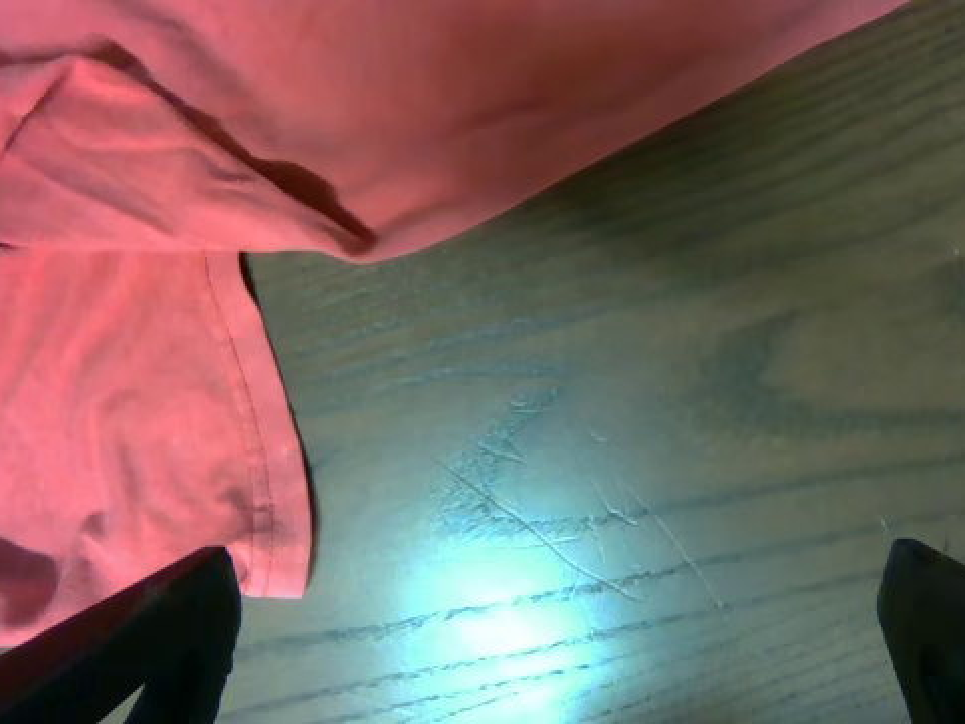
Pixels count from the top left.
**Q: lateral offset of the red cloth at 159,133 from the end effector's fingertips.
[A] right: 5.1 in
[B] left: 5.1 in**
B

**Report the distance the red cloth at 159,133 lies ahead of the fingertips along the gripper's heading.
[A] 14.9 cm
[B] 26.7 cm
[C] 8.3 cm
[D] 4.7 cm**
A

